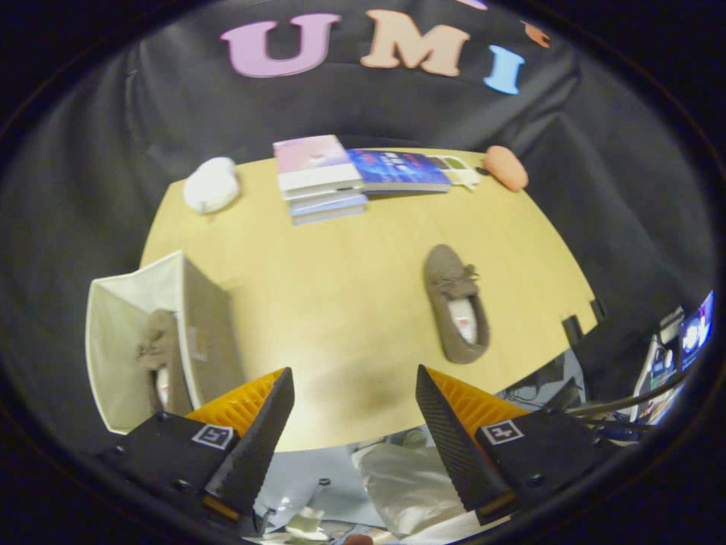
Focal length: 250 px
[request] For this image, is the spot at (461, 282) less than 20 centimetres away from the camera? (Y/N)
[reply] N
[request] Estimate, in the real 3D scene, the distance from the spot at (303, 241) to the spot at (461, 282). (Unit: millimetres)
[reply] 313
